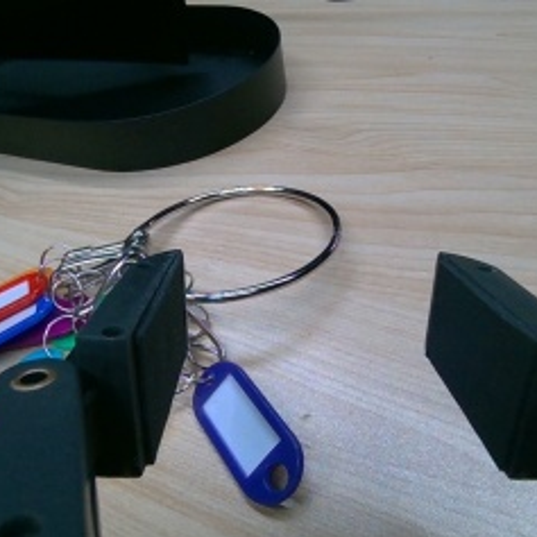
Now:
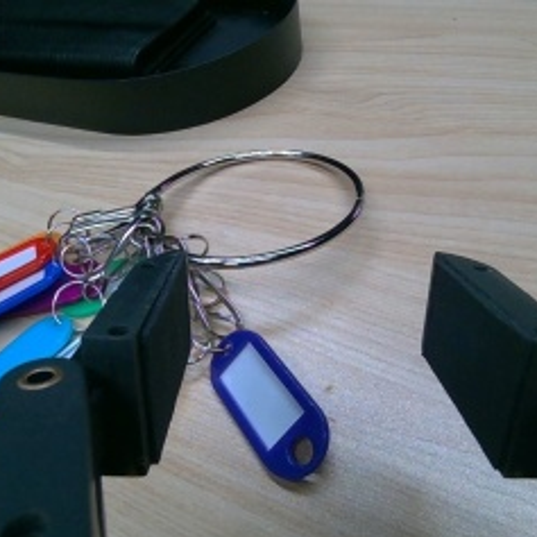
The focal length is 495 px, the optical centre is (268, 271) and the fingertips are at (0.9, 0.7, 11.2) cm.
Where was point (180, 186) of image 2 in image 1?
[167, 222]
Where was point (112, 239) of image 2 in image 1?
[101, 274]
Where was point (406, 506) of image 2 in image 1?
[378, 530]
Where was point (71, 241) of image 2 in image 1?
[62, 277]
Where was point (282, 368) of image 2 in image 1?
[260, 398]
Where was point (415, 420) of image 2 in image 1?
[387, 446]
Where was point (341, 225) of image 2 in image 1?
[319, 258]
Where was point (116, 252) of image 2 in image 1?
[105, 287]
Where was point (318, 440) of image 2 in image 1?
[292, 467]
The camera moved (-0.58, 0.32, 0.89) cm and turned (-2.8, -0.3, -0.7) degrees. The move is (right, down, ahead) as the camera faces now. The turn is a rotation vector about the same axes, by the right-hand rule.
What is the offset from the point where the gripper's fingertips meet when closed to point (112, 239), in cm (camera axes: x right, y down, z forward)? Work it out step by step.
Match in image 1: (101, 274)
Lens distortion: small
Without the rotation = (101, 274) rotated by (2.8, 0.3, 0.7) degrees = (104, 248)
Shift in y = 248 - 239 = 9 px, too small to triangulate
Depth ~ 18.3 cm
Right of the camera = (x - centre x) * depth / focal length = (112 - 268) * 18.3 / 495 = -5.8 cm
Down from the camera = (y - centre y) * depth / focal length = (239 - 271) * 18.3 / 495 = -1.2 cm
From the fingertips = (right, down, depth) - fingertips = (-5.8, -1.2, 18.3) - (0.9, 0.7, 11.2) = (-6.7, -1.9, 7.1) cm
Would closing now pinch that exact spot? no
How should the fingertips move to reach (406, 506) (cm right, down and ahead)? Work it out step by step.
Match in image 1: (378, 530)
Lens distortion: small
Without the rotation = (378, 530) rotated by (2.8, 0.3, 0.7) degrees = (375, 502)
Shift in x = 375 - 406 = -31 px
Pixels from centre = 375 - 268 = 107 px
Depth = (focal length * move right - pixels from centre * move ahead) / shift = (495 * (-0.58) - 107 * 0.89) / (-31) = (-287.1 - 95.23) / (-31) = -382.33 / (-31) = 12.3 cm
Right of the camera = (x - centre x) * depth / focal length = (406 - 268) * 12.3 / 495 = 3.4 cm
Down from the camera = (y - centre y) * depth / focal length = (506 - 271) * 12.3 / 495 = 5.8 cm
From the fingertips = (right, down, depth) - fingertips = (3.4, 5.8, 12.3) - (0.9, 0.7, 11.2) = (2.5, 5.1, 1.1) cm
Would closing now pinch that exact spot? no
